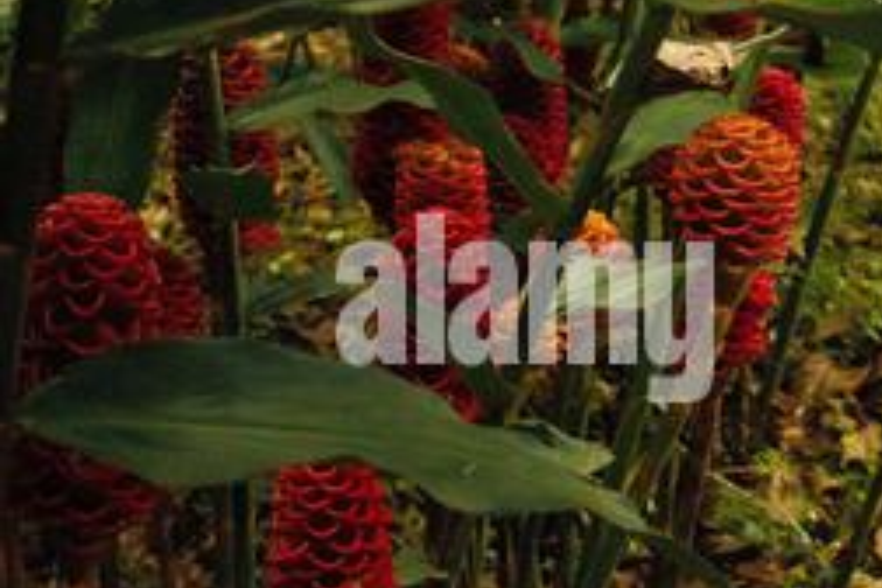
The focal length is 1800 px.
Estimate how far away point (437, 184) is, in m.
1.114
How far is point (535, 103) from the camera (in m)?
1.367
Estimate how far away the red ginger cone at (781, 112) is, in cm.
135.8
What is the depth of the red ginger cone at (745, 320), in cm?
132.4
